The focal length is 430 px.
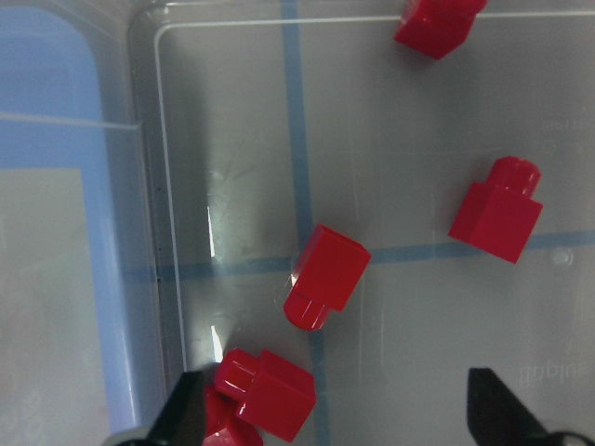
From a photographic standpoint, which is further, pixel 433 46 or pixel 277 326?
pixel 277 326

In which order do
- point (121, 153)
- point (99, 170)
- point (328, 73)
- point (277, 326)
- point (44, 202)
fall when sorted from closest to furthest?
point (44, 202) → point (99, 170) → point (121, 153) → point (328, 73) → point (277, 326)

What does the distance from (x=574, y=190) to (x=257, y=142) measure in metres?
0.202

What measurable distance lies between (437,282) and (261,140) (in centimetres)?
14.3

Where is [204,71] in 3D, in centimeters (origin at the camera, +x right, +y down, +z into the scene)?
(-5.6, -9.0, 25.3)

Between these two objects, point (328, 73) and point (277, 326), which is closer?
point (328, 73)

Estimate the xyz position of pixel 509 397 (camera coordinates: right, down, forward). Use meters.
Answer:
(0.060, 0.049, 0.122)

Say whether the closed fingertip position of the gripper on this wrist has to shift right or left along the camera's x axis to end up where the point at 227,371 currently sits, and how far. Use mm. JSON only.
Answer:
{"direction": "left", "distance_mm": 55}

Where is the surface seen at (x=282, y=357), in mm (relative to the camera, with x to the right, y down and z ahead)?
(-12, 86, 279)

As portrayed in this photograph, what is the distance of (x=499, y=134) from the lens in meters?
0.267

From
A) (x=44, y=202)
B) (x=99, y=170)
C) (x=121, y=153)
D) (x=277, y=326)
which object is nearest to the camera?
(x=44, y=202)

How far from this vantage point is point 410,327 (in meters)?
0.281

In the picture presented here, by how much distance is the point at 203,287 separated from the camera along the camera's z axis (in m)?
0.271

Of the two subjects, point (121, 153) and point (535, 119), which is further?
point (535, 119)

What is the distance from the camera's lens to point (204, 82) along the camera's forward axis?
25.4 cm

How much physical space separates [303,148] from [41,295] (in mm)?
159

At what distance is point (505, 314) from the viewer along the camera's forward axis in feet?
0.929

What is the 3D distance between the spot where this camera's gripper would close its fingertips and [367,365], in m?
0.132

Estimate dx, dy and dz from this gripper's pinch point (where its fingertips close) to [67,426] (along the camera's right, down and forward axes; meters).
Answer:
(-0.104, 0.022, 0.009)

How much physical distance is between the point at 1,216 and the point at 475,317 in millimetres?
264

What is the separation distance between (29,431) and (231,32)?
21.7cm

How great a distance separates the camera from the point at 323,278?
0.778ft

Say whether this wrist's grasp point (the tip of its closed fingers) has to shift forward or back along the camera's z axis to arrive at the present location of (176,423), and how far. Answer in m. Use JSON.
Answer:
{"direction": "back", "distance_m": 0.046}

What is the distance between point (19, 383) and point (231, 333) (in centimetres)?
14.0

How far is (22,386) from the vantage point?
149mm

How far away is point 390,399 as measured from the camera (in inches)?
11.30

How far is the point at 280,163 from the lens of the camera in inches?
10.34
